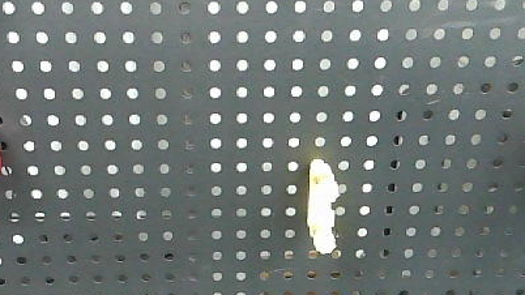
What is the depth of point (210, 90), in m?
0.373
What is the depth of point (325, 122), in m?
0.383
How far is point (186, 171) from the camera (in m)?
0.395
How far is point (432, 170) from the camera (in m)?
0.400
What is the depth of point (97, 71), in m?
0.364
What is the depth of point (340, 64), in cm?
36.7
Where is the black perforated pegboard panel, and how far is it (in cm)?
(115, 212), 40.5 cm
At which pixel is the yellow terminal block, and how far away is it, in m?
(321, 216), 0.367 m
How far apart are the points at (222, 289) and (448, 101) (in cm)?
18.6
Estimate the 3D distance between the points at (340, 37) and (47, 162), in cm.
18.7
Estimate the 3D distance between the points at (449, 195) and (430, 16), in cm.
11.3
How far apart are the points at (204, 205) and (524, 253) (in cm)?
21.7
